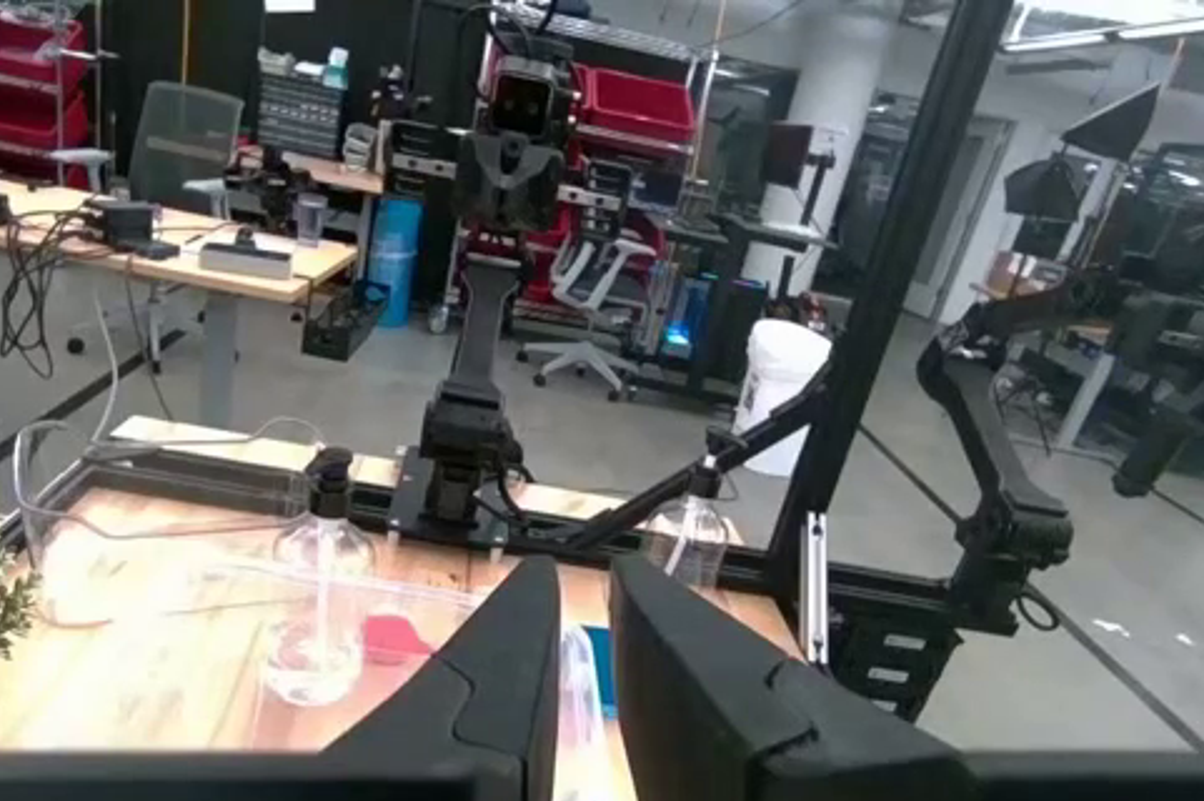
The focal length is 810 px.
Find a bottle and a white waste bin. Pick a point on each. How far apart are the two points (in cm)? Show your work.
Bottle: pixel (689, 534), depth ~ 74.4 cm
White waste bin: pixel (789, 349), depth ~ 346.3 cm
Gap across the image ~ 115.0 cm
Depth gap = 346.3 - 74.4 = 271.9 cm
Total distance = sqrt(gap across the image**2 + depth gap**2) = sqrt(115.0**2 + 271.9**2) = 295.2 cm
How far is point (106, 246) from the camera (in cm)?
194.6
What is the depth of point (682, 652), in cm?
7.7
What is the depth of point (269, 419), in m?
3.112
